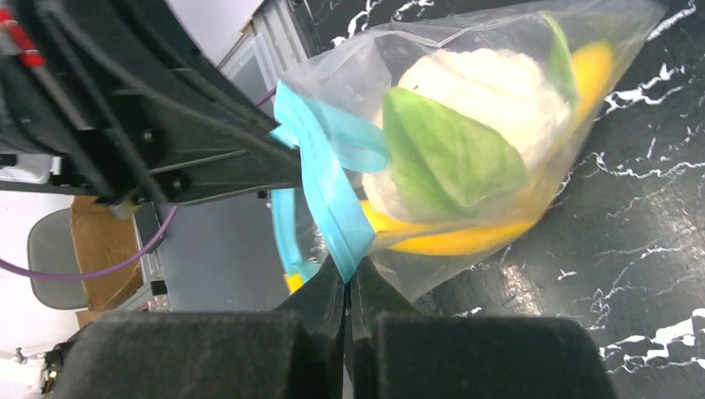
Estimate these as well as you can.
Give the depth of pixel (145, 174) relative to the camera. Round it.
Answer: 17cm
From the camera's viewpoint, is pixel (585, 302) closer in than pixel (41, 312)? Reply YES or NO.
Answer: YES
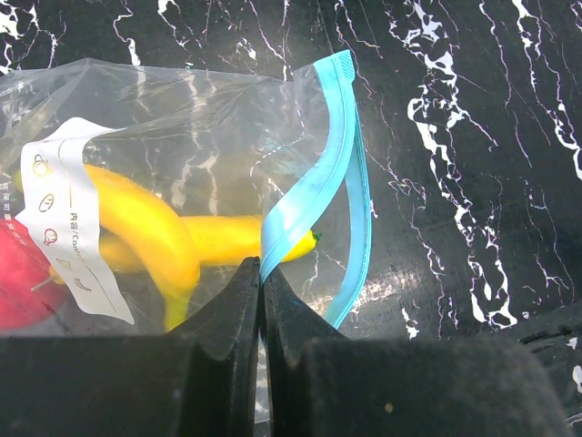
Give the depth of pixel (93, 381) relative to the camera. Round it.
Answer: 3cm
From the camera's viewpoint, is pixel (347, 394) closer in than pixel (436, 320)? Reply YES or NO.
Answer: YES
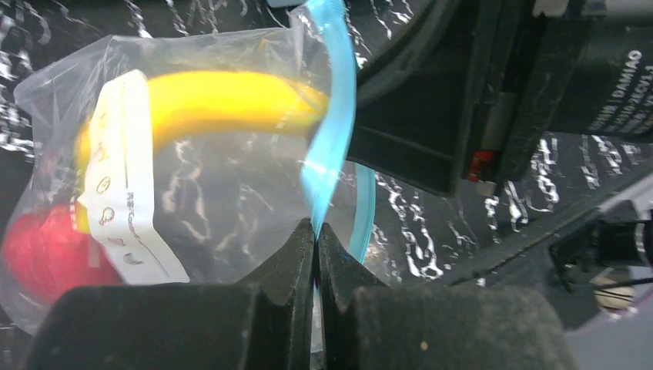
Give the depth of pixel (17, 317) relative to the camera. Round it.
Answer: 26cm
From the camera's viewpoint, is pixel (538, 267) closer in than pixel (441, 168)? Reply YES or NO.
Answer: NO
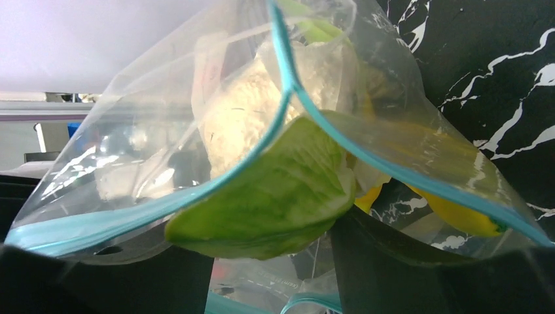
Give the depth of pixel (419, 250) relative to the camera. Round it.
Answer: 7cm
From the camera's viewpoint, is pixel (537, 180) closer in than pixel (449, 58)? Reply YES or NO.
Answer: YES
